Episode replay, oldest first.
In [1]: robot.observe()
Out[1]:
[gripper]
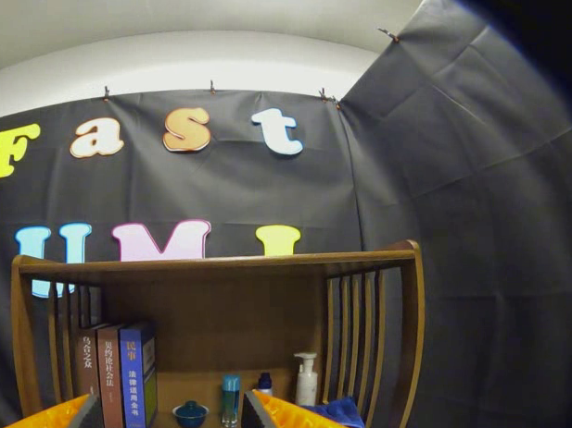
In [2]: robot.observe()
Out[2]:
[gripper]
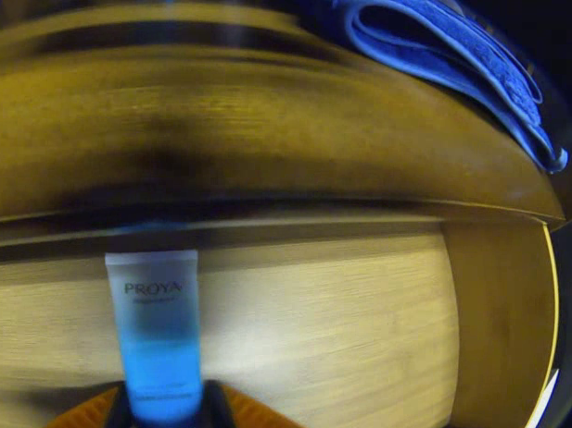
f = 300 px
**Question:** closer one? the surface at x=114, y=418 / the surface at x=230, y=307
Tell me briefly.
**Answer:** Should be the surface at x=114, y=418.

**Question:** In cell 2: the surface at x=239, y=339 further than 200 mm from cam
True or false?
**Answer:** False

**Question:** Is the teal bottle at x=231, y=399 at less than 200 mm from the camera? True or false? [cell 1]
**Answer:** False

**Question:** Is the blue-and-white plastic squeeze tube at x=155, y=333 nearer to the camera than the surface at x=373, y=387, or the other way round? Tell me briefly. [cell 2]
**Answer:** Looks like the blue-and-white plastic squeeze tube at x=155, y=333.

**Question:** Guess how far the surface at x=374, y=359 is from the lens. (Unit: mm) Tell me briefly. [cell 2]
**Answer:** It's about 165 mm away.

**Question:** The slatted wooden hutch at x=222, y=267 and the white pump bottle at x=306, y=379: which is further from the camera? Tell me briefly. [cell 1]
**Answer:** The white pump bottle is farther.

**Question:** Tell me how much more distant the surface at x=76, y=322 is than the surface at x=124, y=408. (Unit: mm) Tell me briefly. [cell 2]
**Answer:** Roughly 23 mm farther from the camera.

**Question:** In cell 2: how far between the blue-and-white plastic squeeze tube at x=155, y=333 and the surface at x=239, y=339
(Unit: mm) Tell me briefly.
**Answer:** Looks like 53 mm.

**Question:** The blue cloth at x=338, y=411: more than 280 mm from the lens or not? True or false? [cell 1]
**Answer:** True

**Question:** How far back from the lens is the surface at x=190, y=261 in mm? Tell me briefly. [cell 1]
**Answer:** The surface at x=190, y=261 sits about 322 mm away.

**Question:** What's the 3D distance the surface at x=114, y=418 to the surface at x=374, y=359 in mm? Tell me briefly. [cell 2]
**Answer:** Best guess: 152 mm.

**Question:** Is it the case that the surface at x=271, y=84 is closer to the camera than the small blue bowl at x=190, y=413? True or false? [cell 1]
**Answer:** False

